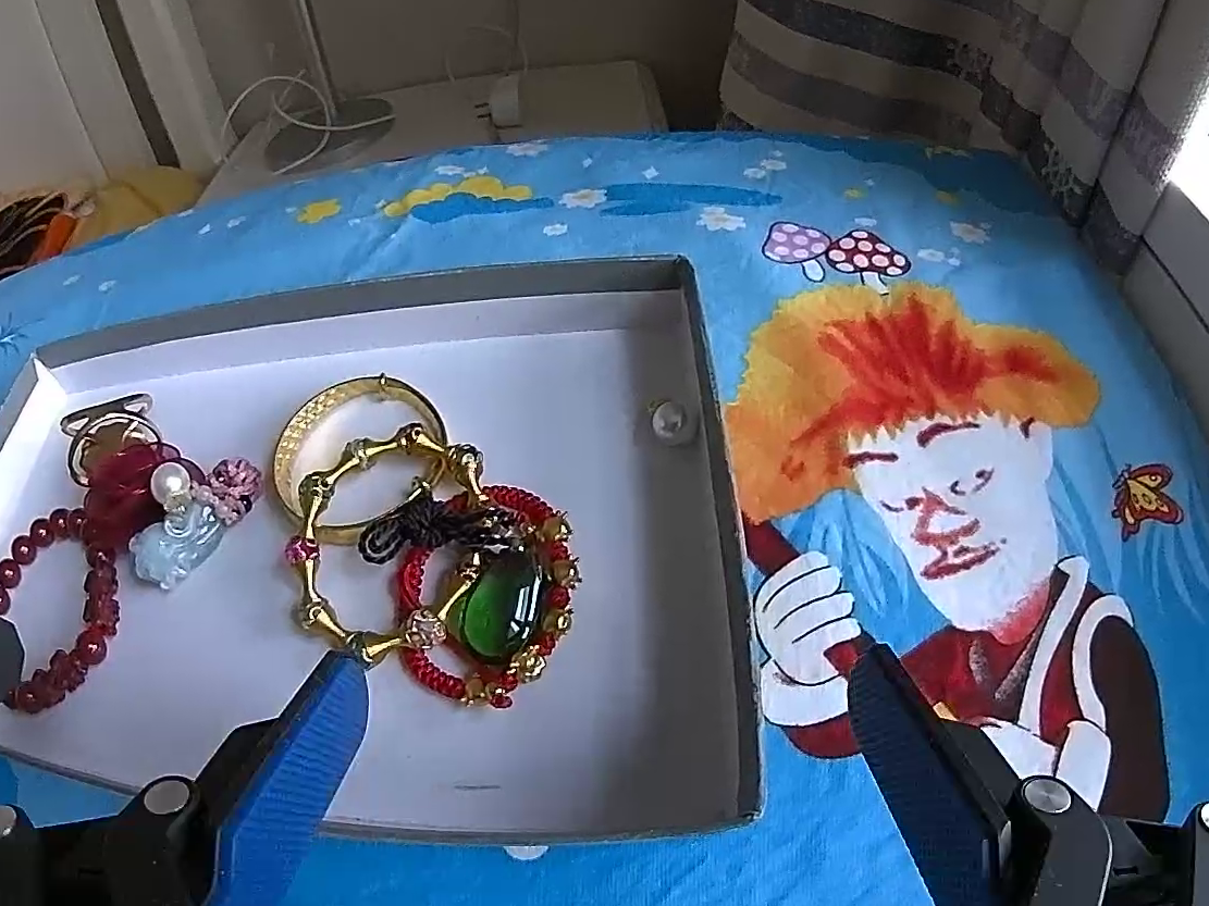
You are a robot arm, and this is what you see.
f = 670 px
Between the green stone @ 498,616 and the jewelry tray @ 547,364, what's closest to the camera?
The green stone.
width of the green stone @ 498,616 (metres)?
Roughly 0.020 metres.
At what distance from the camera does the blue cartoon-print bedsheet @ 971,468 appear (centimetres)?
Roughly 20.1 centimetres.
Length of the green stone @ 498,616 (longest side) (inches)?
Roughly 1.2 inches.
